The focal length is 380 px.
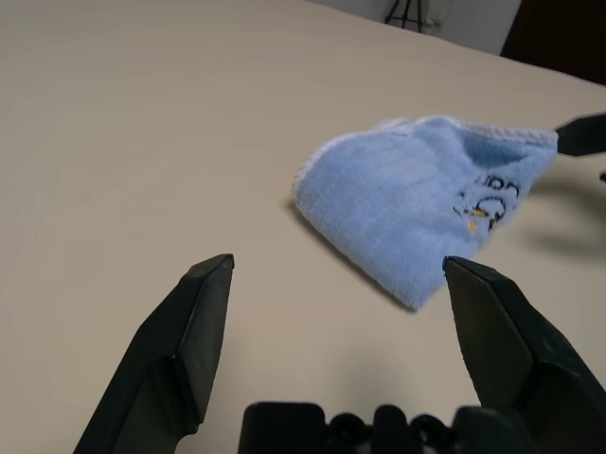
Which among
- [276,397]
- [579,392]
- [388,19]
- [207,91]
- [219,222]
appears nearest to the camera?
[579,392]

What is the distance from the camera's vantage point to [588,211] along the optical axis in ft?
1.003

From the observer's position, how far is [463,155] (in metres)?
0.282

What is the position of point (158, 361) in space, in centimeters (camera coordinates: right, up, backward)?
(-2.8, -2.5, -7.1)

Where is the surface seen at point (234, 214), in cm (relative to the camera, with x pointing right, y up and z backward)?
(-4.9, 1.1, -26.4)

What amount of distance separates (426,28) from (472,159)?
8.064ft

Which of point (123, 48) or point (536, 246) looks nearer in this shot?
point (536, 246)

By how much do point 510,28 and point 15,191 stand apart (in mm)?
2623

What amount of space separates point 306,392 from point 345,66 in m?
0.482

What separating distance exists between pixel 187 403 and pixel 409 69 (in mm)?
579

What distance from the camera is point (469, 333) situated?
0.339 feet

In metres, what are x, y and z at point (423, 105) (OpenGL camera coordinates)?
(0.145, 0.151, -0.447)

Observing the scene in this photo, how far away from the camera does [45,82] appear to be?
1.373ft

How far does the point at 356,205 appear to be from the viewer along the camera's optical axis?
9.13 inches

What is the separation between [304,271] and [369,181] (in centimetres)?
7.1

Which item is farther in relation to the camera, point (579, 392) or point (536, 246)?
point (536, 246)

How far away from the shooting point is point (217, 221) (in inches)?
10.11

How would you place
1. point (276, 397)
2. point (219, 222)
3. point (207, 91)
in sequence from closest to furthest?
point (276, 397) → point (219, 222) → point (207, 91)

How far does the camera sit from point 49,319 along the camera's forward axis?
19.1cm

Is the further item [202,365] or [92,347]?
[92,347]

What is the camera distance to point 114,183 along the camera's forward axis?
28.3 centimetres

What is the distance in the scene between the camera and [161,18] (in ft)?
2.197

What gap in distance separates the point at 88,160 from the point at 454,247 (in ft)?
0.949
